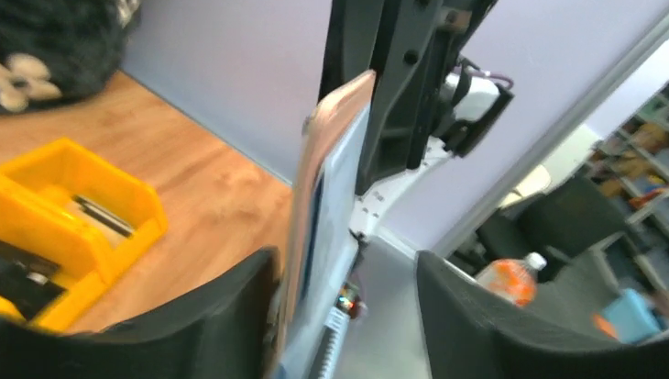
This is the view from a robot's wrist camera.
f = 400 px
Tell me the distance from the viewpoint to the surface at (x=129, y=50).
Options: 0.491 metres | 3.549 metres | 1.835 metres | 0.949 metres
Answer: 0.949 metres
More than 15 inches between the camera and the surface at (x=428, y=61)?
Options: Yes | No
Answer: No
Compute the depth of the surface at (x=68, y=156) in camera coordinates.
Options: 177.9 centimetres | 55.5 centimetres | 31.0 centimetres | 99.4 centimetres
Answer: 55.5 centimetres
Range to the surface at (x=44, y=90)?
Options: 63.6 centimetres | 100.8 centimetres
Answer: 63.6 centimetres
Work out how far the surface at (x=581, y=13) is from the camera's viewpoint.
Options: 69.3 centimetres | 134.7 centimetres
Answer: 69.3 centimetres
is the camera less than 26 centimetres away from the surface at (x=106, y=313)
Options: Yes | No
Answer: No
